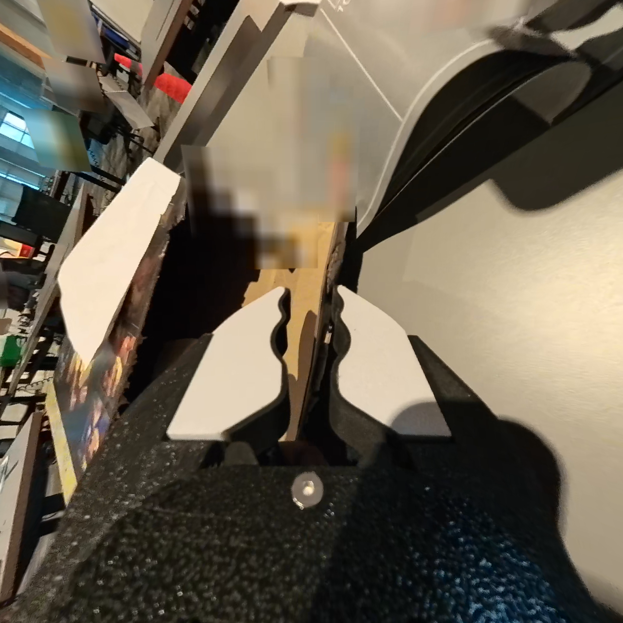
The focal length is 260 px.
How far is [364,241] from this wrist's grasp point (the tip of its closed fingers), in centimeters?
5.5

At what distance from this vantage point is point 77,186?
4.011 metres

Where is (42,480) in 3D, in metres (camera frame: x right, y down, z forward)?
(-1.149, 0.721, 1.116)

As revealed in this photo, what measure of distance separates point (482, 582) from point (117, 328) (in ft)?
0.741

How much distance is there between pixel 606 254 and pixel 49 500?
1.770 m

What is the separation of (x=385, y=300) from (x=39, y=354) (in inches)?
144.91

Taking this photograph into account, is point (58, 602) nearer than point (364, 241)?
Yes

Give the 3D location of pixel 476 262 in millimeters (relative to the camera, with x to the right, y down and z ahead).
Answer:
(79, -23, 125)

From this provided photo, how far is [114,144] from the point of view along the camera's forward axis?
473.6 cm

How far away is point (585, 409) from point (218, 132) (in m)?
0.432

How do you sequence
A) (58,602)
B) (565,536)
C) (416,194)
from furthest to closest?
(416,194), (565,536), (58,602)

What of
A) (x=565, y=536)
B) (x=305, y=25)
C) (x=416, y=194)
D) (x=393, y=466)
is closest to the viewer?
(x=393, y=466)

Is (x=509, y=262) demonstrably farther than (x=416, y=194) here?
No

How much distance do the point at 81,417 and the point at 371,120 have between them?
290 mm

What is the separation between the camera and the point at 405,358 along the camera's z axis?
0.084 meters

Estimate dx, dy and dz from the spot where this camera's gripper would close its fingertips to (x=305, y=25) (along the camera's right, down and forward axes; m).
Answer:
(-0.005, -0.277, 0.120)

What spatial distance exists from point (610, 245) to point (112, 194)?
557.6 centimetres

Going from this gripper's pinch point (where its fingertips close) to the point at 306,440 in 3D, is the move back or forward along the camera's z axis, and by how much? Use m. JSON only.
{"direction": "forward", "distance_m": 0.019}

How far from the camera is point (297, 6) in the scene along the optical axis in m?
0.279

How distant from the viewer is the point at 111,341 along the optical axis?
19.5 centimetres

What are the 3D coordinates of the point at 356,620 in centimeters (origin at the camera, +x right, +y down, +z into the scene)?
(0.6, 4.2, 3.6)

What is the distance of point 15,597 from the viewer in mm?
900

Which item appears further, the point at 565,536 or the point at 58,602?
the point at 565,536

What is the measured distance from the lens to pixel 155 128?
364.8 centimetres

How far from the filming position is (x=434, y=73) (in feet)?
0.315

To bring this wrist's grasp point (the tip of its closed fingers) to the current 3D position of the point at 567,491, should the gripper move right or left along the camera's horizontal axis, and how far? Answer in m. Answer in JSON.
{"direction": "right", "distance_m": 0.092}

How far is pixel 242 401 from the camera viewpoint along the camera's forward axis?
70 mm
